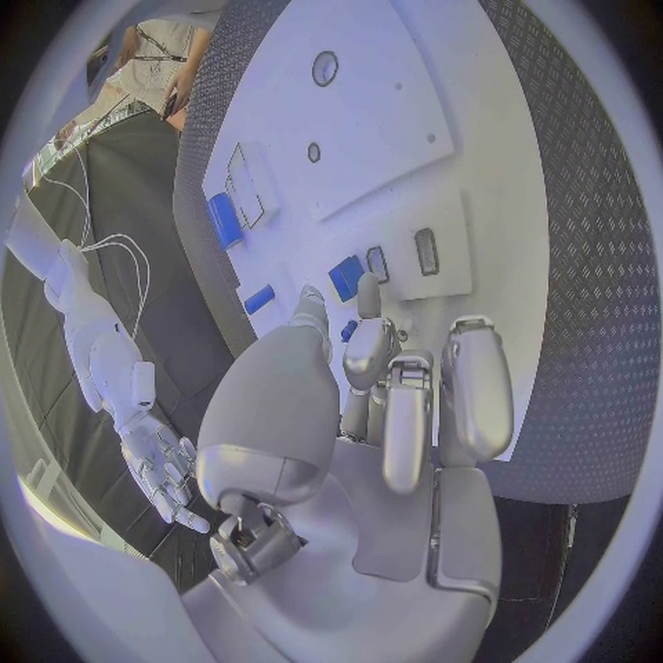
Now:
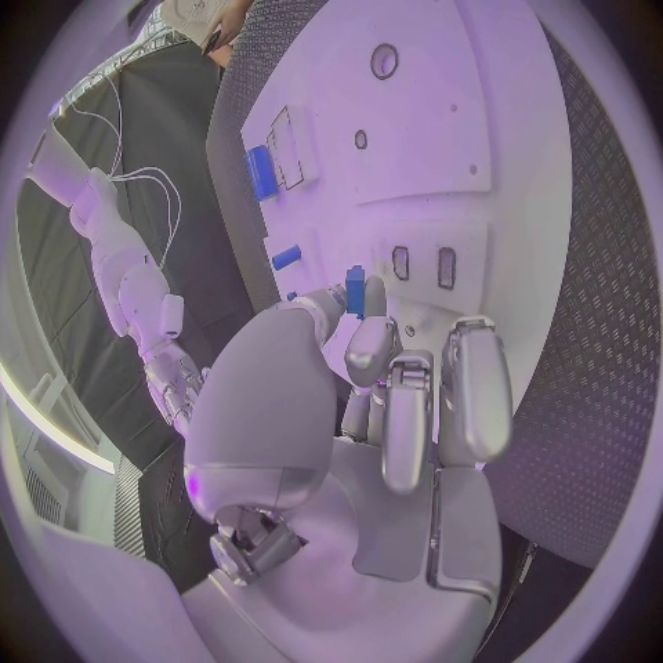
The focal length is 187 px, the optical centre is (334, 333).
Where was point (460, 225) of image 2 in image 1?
[431, 201]
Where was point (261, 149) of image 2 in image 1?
[222, 196]
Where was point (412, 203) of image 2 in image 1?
[376, 198]
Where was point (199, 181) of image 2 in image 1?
[170, 248]
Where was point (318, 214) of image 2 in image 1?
[284, 245]
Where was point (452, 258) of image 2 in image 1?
[430, 240]
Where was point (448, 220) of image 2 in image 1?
[417, 201]
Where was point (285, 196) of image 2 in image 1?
[250, 237]
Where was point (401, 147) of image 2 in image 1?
[355, 144]
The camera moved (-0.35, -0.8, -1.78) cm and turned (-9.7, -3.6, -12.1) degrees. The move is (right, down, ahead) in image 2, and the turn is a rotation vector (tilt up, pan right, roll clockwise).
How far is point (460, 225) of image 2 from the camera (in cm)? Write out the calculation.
Same point in image 1: (431, 201)
Lens distortion: too large to triangulate
Depth by eye ≈ 9.2 cm
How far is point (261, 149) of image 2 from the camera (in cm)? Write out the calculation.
Same point in image 1: (222, 196)
Lens distortion: too large to triangulate
Depth by eye ≈ 18.5 cm
